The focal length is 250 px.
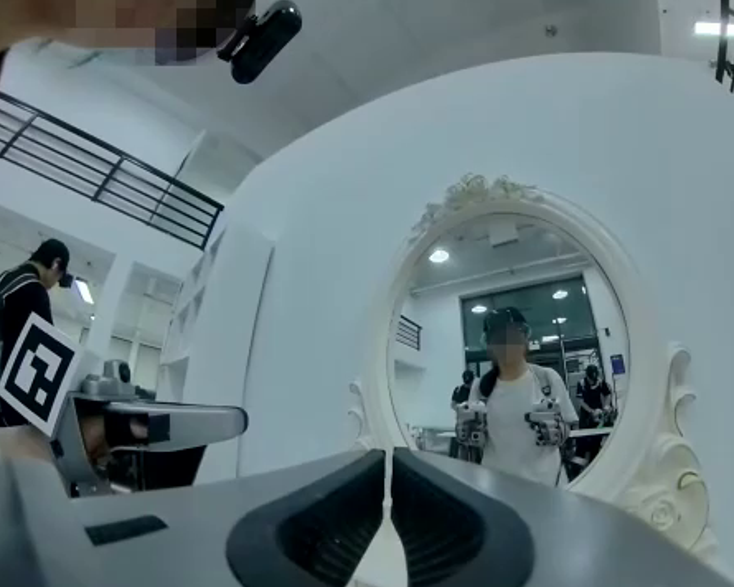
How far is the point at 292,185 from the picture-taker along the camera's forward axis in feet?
4.733

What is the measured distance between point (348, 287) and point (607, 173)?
68.8cm

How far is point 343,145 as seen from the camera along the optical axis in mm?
1199

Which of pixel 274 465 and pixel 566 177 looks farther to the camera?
pixel 274 465

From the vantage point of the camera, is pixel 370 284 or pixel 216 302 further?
pixel 216 302

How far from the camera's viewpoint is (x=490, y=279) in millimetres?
485

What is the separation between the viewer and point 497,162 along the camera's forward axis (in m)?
0.542

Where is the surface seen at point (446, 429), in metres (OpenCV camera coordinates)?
(0.148, 0.258, 0.413)

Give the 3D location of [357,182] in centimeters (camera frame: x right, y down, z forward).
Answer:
(-4.3, -42.6, 93.4)

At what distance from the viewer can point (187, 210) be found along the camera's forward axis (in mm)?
3012

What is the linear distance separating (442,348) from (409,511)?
441 mm

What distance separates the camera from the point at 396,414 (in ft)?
1.544

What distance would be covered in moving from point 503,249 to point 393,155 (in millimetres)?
578

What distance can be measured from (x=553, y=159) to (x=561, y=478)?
64.1 cm

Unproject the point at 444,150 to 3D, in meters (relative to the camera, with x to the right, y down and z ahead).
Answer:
(0.220, -0.433, 0.685)

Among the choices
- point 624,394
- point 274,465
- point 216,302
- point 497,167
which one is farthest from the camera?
point 216,302

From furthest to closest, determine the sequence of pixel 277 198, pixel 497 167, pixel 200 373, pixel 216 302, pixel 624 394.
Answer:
1. pixel 277 198
2. pixel 216 302
3. pixel 200 373
4. pixel 497 167
5. pixel 624 394

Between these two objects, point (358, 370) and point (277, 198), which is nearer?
point (358, 370)

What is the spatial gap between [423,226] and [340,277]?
30.9 cm

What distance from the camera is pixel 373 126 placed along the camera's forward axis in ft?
3.570

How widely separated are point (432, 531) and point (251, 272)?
122.0 centimetres

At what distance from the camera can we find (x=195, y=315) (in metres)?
0.981

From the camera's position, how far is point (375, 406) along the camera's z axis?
1.558ft
